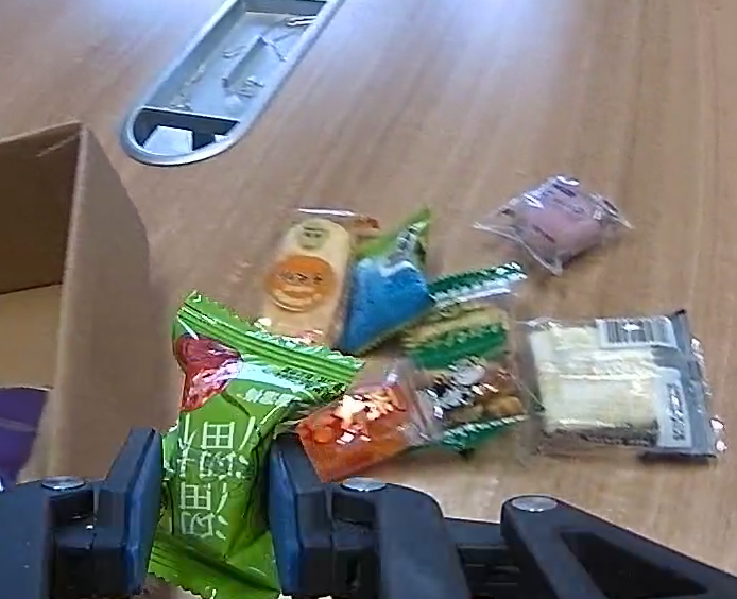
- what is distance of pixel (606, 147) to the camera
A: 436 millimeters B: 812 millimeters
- A: 436 millimeters
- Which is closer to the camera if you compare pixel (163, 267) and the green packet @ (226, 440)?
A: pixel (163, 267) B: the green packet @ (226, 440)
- B: the green packet @ (226, 440)
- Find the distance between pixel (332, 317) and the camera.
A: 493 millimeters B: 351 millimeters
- B: 351 millimeters
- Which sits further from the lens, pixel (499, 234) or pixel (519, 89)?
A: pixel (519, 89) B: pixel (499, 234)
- A: pixel (519, 89)
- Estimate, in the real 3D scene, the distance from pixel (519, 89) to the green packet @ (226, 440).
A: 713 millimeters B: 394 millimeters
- B: 394 millimeters
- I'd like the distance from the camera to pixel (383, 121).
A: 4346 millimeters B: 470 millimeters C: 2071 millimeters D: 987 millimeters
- B: 470 millimeters
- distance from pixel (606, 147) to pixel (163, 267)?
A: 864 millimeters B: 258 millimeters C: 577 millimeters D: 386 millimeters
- B: 258 millimeters
